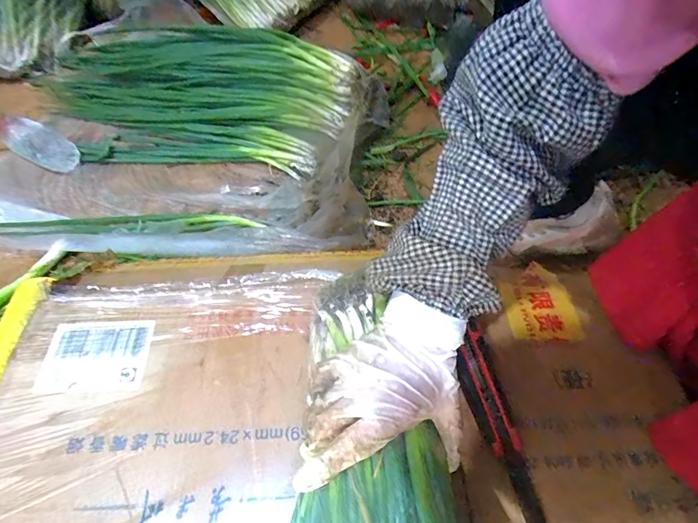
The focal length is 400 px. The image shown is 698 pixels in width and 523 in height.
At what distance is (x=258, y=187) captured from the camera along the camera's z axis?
75.6 cm

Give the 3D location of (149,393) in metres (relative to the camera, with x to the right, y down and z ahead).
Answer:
(-0.200, 0.132, 0.396)

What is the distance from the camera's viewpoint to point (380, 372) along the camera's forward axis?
0.288 meters

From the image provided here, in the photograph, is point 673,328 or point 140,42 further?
point 140,42

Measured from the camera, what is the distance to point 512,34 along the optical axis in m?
0.258

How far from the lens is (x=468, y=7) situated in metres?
0.903

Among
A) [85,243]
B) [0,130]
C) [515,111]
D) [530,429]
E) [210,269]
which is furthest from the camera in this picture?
[0,130]

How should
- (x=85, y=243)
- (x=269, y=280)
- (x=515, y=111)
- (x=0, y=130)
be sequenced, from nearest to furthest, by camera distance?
1. (x=515, y=111)
2. (x=269, y=280)
3. (x=85, y=243)
4. (x=0, y=130)

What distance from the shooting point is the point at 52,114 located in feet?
2.702

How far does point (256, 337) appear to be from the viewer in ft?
1.378

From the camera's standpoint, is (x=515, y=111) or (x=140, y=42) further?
(x=140, y=42)

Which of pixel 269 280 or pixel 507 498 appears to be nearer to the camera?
pixel 507 498

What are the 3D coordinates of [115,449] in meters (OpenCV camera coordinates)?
(-0.216, 0.174, 0.365)

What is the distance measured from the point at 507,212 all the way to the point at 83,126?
89.6cm

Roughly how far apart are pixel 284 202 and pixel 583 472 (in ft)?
1.791

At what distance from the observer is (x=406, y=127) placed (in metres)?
0.839

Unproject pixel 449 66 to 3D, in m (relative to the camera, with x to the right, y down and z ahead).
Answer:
(0.236, -0.457, 0.928)

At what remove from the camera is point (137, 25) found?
0.818 metres

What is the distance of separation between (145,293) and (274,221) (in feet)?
0.942

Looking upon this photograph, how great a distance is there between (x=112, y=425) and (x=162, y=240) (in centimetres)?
32.0

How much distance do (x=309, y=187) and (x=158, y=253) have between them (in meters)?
0.263

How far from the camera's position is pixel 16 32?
83.1 cm

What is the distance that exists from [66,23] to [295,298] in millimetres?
861
